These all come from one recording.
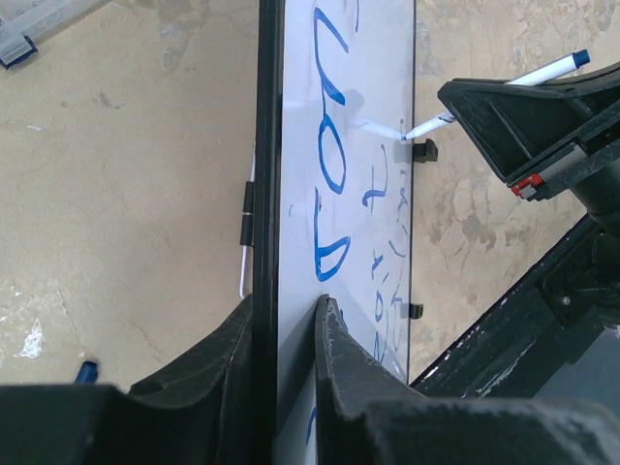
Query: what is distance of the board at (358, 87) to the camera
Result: 0.187m.
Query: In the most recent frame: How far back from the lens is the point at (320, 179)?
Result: 0.140m.
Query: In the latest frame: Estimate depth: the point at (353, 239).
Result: 0.179m.
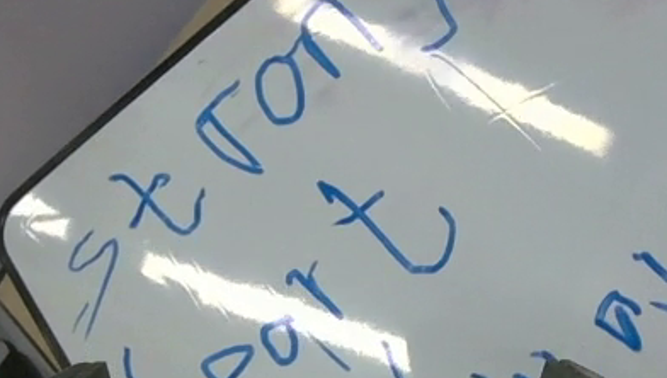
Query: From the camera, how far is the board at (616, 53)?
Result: 0.321m.
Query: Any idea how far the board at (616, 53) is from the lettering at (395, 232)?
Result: 0.122m.
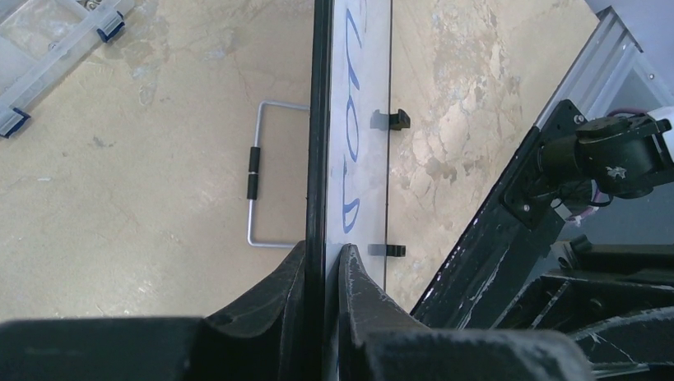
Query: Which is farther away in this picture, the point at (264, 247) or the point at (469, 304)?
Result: The point at (469, 304).
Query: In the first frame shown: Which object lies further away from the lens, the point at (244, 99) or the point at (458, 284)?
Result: The point at (458, 284).
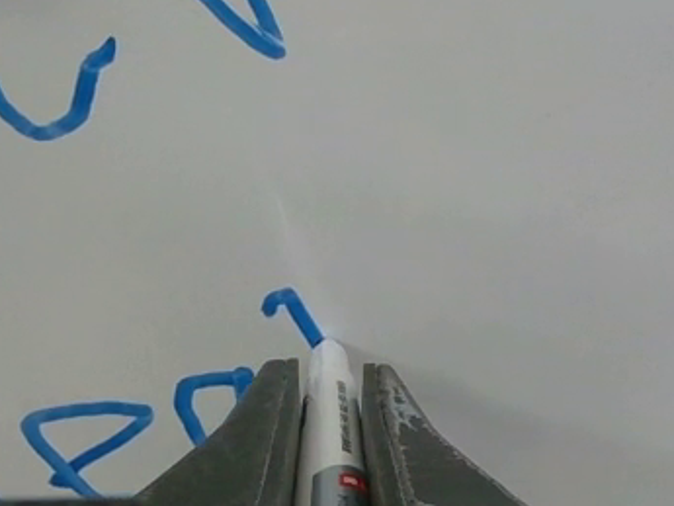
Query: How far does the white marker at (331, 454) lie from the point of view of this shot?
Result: 0.114m.
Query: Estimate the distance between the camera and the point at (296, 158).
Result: 0.157m.
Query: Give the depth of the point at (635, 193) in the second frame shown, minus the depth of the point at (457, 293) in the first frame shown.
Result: -0.122m.
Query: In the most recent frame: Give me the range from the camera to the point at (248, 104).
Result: 0.152m.
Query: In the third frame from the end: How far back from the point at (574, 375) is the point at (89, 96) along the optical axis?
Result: 0.715m.
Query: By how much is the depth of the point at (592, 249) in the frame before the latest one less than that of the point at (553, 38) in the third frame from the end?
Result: 0.155m.
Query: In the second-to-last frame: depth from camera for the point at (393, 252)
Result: 0.403m.
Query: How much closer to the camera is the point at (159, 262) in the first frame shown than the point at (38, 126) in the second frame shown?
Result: 0.479m.
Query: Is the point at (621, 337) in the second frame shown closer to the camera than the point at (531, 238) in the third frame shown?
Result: Yes.
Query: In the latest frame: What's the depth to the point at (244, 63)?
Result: 0.149m.
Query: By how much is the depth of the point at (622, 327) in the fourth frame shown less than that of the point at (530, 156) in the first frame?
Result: 0.092m.
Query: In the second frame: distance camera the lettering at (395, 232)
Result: 0.334m.
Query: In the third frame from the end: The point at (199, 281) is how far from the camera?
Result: 0.355m.
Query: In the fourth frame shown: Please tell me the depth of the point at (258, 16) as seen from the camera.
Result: 0.146m.
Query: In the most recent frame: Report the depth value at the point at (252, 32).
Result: 0.147m.
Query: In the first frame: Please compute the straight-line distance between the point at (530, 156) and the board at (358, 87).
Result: 0.150m.
